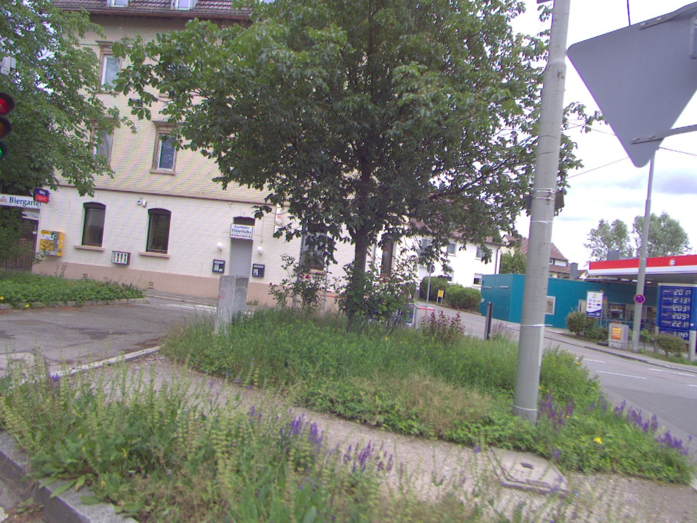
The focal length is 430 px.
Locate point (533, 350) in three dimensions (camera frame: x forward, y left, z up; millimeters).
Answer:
(4545, -2000, -925)

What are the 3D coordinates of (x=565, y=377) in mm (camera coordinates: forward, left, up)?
(5429, -2803, -1439)

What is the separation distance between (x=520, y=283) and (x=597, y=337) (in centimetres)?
1073

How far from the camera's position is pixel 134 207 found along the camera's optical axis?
19.4m

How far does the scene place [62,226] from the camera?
64.9 feet

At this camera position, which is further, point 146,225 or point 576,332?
point 576,332

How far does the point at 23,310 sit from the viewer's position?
335 inches

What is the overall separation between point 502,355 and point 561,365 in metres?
0.94

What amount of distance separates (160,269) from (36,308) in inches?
407

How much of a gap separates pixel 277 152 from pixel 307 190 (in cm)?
128

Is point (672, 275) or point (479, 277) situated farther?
point (479, 277)

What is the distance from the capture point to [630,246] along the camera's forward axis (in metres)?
42.9

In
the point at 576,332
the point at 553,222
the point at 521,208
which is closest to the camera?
the point at 553,222

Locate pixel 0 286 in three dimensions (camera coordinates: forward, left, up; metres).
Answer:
(8.58, 6.76, -0.48)

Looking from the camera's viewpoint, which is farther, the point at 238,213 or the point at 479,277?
the point at 479,277

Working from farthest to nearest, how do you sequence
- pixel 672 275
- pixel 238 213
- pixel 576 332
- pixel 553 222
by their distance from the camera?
pixel 672 275
pixel 576 332
pixel 238 213
pixel 553 222

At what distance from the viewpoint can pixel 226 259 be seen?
18765 mm

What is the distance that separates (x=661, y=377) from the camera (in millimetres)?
12068

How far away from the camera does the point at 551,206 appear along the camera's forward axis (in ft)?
15.2

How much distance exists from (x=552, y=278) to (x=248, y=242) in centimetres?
1576

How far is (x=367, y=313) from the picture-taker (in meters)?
7.81

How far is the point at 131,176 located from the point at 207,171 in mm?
3449

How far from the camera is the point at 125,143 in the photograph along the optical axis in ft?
64.0
